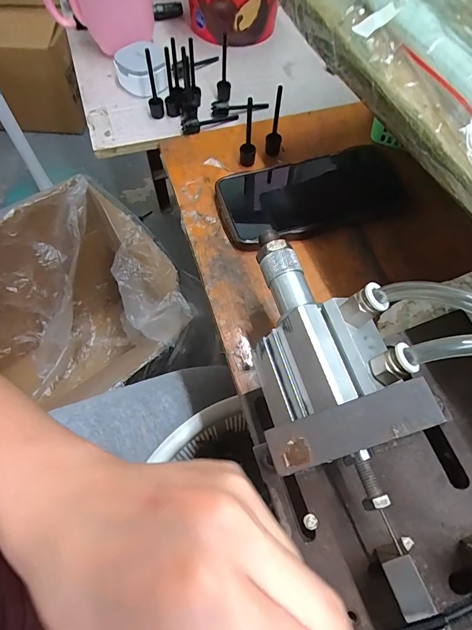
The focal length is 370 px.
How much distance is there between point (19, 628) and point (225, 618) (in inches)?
10.51

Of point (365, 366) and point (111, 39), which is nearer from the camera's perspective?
point (365, 366)

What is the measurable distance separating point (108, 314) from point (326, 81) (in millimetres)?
732

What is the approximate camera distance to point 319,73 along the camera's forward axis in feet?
1.417

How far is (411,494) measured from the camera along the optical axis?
195 millimetres

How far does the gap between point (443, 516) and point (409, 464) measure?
0.028 meters

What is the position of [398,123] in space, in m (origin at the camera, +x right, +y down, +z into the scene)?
(0.089, -0.104, 0.200)

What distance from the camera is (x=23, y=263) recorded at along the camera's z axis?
755mm

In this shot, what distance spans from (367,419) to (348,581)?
4.03 inches

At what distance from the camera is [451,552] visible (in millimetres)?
183

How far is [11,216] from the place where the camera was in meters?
0.662

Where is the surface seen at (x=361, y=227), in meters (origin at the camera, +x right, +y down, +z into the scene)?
(0.110, -0.077, 0.324)

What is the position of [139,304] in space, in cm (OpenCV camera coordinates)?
(-16.6, -1.8, 63.8)

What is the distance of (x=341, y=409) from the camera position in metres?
0.155

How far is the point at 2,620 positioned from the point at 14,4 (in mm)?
1503

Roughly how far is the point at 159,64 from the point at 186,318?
33.7 centimetres

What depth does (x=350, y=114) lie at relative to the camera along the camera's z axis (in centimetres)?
38.9

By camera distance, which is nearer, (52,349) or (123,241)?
(123,241)

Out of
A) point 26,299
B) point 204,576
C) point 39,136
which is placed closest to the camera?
point 204,576

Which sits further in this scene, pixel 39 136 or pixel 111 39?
pixel 39 136

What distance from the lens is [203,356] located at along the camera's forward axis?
2.082 feet

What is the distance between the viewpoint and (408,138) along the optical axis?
0.647ft

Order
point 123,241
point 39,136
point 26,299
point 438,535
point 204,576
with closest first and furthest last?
point 204,576 → point 438,535 → point 123,241 → point 26,299 → point 39,136
